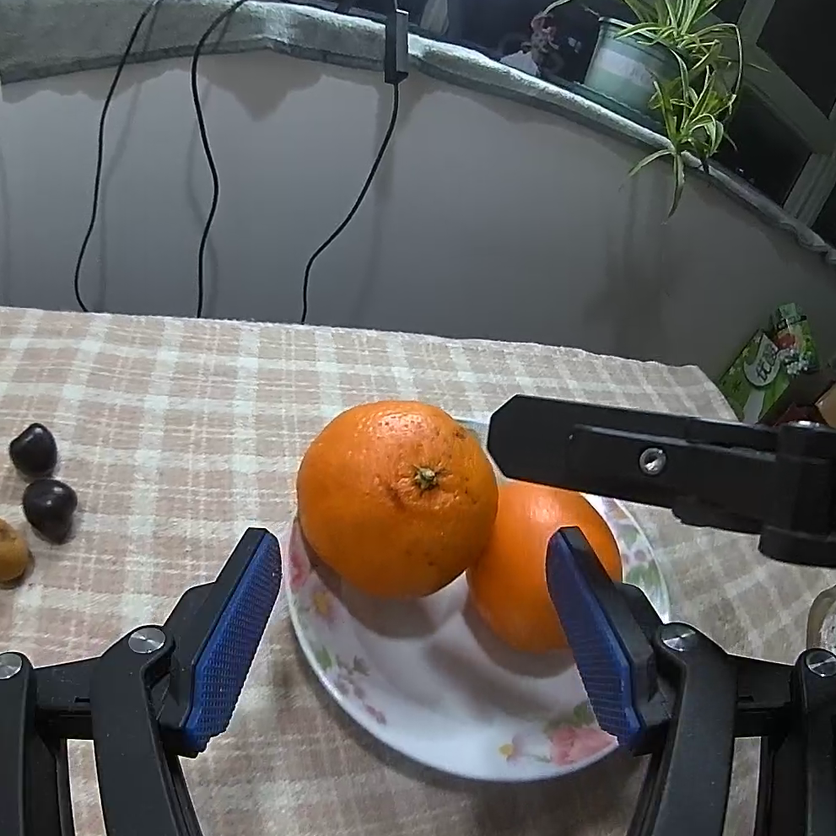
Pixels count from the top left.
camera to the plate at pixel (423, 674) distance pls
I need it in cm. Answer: 18.9 cm.
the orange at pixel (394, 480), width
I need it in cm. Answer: 7.1 cm.
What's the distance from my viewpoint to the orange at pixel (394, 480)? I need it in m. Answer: 0.170 m.
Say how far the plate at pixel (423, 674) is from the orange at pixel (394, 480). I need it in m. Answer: 0.087 m.
